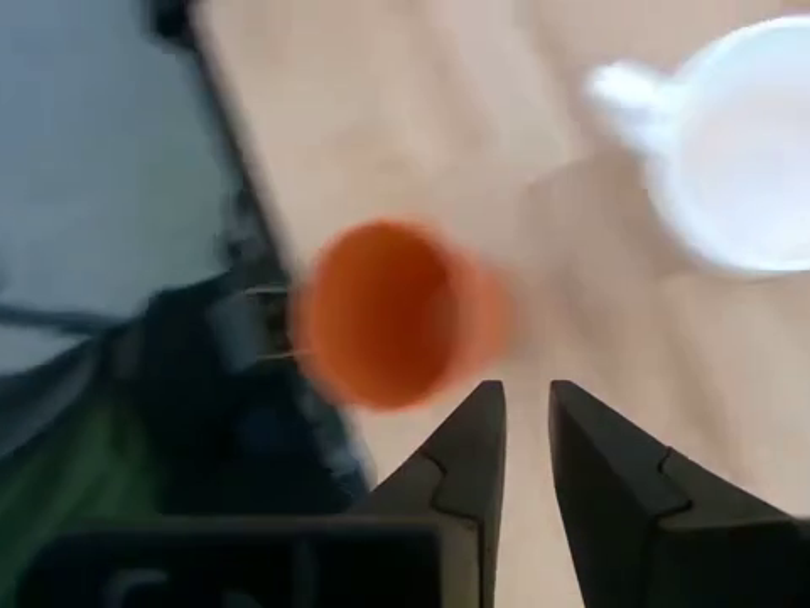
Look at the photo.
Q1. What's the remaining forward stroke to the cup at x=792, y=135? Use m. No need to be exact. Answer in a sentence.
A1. Counting only the direction the gripper points, the cup at x=792, y=135 is ahead of the jaw tips by 0.10 m.

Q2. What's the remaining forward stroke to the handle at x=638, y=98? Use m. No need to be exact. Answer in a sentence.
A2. Counting only the direction the gripper points, the handle at x=638, y=98 is ahead of the jaw tips by 0.12 m.

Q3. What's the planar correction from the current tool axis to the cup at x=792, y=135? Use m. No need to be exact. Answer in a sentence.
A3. To line the gripper up with the cup at x=792, y=135 in its own frame, it should move 0.09 m right and 0.05 m up.

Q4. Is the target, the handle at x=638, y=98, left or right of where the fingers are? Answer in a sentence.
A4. Aligning the TCP with the handle at x=638, y=98 requires a shift to the right.

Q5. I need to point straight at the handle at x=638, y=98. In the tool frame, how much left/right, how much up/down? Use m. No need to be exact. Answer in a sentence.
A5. To center the handle at x=638, y=98 on the tool axis, the gripper moves 0.05 m right and 0.06 m up.

